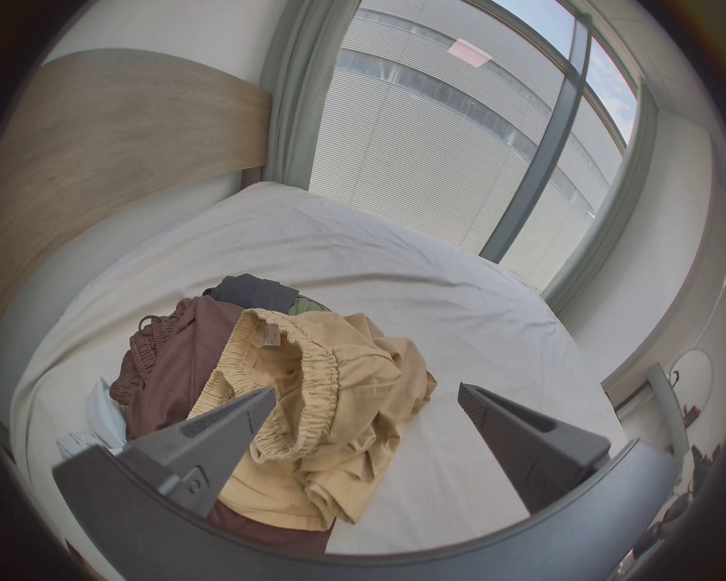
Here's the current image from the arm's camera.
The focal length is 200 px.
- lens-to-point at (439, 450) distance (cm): 23.5
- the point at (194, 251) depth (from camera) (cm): 36.5
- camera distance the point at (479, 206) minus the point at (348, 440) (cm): 101.4
